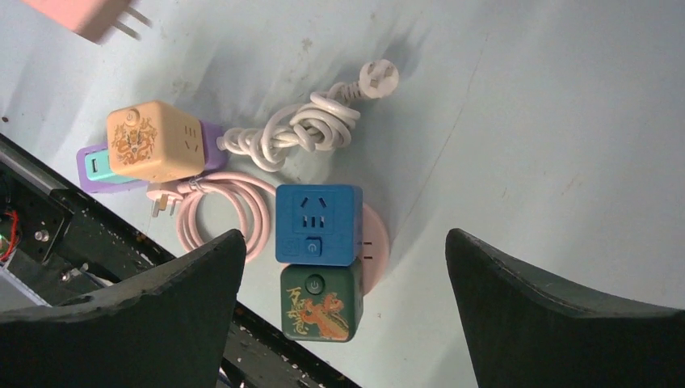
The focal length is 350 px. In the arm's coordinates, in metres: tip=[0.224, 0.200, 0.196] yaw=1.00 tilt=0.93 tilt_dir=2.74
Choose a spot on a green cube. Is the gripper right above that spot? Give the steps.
Green cube: pixel (321, 301)
Going straight down, the gripper lands at: (390, 218)
Gap right in the picture ≈ -0.041 m
Gap up in the picture ≈ -0.057 m
Picture right, in the arm's axes = (cos(yaw), sin(yaw)) = (cos(1.00), sin(1.00)) = (0.540, 0.841)
Picture up, in the arm's axes = (-sin(yaw), cos(yaw)) = (-0.841, 0.540)
Move = gap right * picture right + gap up * picture up = -0.041 * (0.540, 0.841) + (-0.057) * (-0.841, 0.540) = (0.026, -0.065) m
Target = tip + move = (0.224, 0.200) + (0.026, -0.065) = (0.250, 0.135) m
Distance to move = sqrt(0.026^2 + (-0.065)^2) = 0.070 m
Lined up (within 0.02 m)? 0.070 >= 0.02, so no
